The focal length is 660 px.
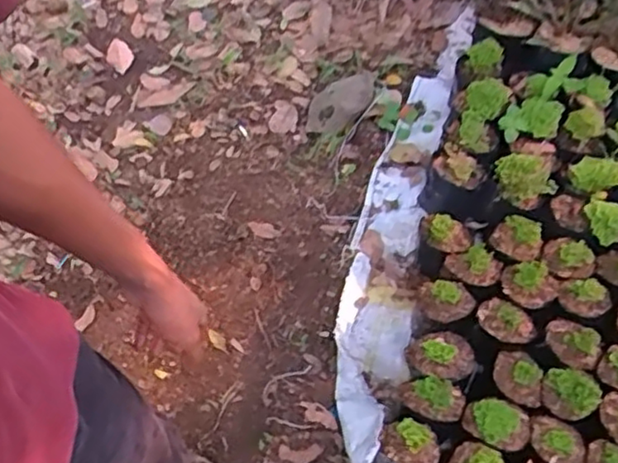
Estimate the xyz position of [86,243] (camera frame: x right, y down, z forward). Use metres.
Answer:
(-0.190, 0.010, 0.548)

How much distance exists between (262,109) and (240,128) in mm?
91

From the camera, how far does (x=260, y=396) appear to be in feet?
4.73

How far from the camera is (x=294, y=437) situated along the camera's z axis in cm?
132.2

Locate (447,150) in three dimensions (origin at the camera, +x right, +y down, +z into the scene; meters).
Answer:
(0.318, -0.185, 1.552)

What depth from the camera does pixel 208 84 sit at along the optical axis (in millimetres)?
2067

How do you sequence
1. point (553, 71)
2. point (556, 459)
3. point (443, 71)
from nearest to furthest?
point (556, 459)
point (553, 71)
point (443, 71)

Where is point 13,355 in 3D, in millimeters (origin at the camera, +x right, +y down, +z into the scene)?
(-217, 91, 464)

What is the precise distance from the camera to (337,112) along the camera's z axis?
1.89 metres

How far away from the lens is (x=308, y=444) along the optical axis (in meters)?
1.31

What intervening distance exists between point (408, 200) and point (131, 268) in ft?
3.72

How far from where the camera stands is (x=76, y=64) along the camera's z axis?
2088 millimetres

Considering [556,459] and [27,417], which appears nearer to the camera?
[27,417]

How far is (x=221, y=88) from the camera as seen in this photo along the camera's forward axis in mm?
2043

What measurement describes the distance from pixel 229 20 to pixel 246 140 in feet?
1.81

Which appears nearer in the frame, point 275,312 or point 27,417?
point 27,417

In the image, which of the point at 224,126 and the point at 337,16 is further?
the point at 337,16

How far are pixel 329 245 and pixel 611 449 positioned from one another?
29.65 inches

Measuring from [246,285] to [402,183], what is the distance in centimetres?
46.9

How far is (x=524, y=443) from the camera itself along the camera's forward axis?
1.20m

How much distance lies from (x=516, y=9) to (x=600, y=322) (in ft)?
2.76

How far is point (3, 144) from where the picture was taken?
0.44 meters

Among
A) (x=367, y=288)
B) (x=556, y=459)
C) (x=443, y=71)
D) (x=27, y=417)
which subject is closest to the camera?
(x=27, y=417)
